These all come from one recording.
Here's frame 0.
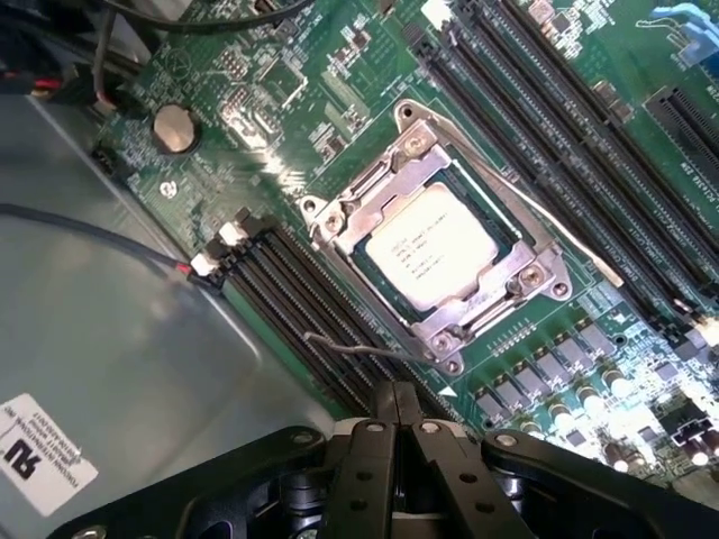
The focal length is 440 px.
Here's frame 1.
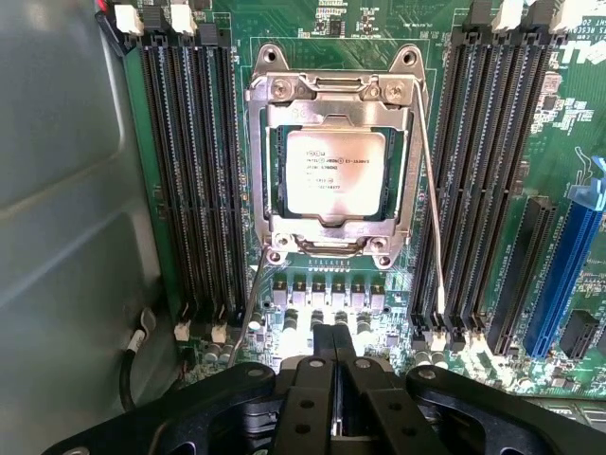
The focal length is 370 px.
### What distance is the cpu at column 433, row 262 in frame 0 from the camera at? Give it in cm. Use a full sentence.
The depth of the cpu at column 433, row 262 in frame 0 is 17.9 cm.

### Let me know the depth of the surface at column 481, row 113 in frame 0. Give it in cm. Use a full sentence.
The distance between the camera and the surface at column 481, row 113 in frame 0 comes out to 16.7 cm.

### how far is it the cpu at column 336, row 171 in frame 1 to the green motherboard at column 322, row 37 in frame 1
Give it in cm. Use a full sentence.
The distance from the cpu at column 336, row 171 in frame 1 to the green motherboard at column 322, row 37 in frame 1 is 5.4 cm.

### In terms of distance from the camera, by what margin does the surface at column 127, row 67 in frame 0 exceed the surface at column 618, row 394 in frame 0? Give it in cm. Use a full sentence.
Relative to the camera, the surface at column 127, row 67 in frame 0 is deeper than the surface at column 618, row 394 in frame 0 by 2.9 cm.

